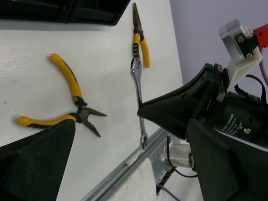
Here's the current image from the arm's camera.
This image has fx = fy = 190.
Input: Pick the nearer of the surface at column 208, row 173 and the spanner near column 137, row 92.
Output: the surface at column 208, row 173
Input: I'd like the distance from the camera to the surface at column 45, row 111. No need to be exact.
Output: 11 inches
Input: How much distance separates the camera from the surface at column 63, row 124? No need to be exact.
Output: 5 inches
